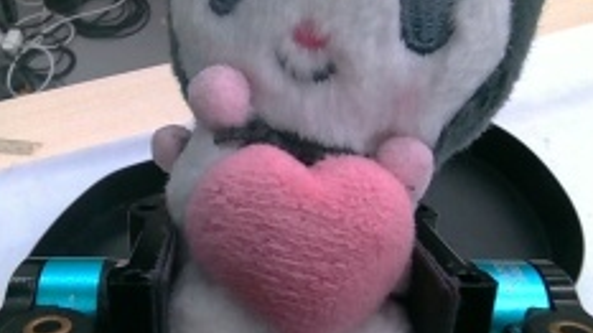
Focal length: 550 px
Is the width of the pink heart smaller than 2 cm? No.
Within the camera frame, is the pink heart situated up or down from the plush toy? down
